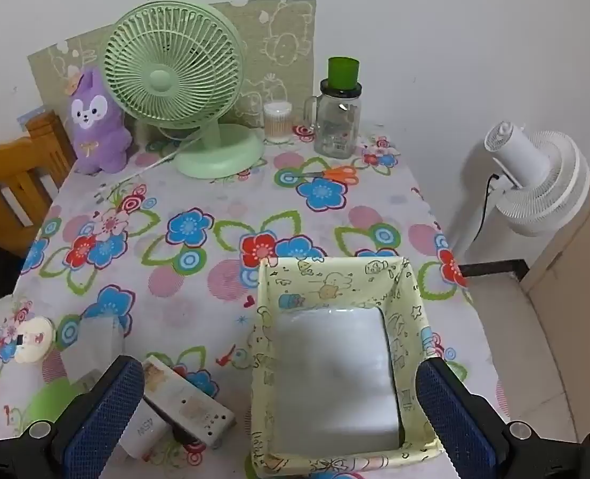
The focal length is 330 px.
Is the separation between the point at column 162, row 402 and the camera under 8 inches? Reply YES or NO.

NO

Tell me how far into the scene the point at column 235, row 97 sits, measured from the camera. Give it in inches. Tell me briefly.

Maybe 17.6 inches.

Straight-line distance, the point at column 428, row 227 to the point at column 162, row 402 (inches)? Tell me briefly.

About 17.6 inches apart.

